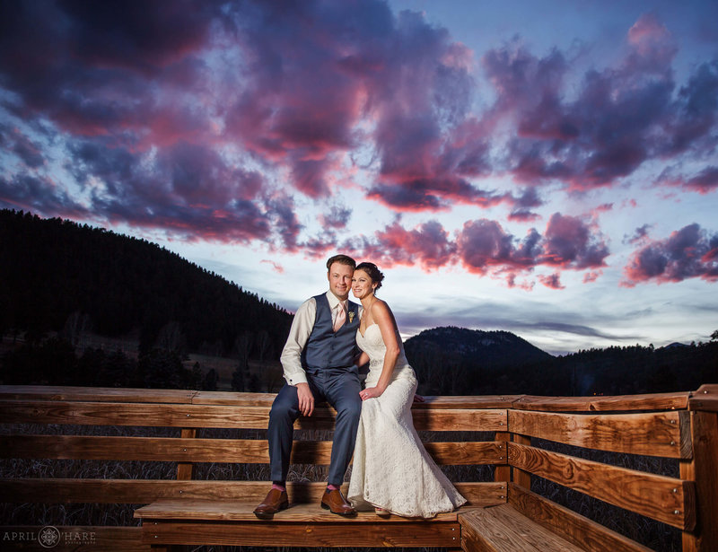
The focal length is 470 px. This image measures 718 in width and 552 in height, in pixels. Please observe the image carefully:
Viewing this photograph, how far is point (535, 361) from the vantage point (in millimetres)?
54406

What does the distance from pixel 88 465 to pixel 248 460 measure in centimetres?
285

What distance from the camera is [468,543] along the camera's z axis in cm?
289

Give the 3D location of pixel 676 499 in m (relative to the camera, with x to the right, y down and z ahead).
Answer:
(1.22, 0.86, 1.83)

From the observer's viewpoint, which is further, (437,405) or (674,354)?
(674,354)

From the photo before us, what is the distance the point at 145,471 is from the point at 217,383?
46.2 meters

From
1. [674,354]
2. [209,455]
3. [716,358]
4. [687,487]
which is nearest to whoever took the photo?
[687,487]

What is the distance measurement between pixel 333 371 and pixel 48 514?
3013mm

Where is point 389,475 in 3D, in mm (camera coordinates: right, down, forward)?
(197, 1264, 3012)

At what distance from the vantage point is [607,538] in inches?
88.0

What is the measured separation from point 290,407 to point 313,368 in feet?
1.53

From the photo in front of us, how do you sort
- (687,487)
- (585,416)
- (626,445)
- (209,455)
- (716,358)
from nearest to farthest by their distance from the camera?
1. (687,487)
2. (626,445)
3. (585,416)
4. (209,455)
5. (716,358)

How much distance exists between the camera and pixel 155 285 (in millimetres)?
65375

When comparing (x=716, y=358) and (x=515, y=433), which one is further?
(x=716, y=358)

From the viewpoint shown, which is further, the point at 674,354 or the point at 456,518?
the point at 674,354

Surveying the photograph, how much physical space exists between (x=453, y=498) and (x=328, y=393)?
3.67 feet

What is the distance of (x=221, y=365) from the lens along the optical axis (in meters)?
56.6

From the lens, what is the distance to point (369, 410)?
318cm

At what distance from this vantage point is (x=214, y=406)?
11.8 feet

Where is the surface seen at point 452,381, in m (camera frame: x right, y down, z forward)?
(9.87, 11.14, 49.94)

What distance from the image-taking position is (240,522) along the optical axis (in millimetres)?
3008

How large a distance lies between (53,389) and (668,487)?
4029mm

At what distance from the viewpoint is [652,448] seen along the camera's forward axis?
6.67 ft
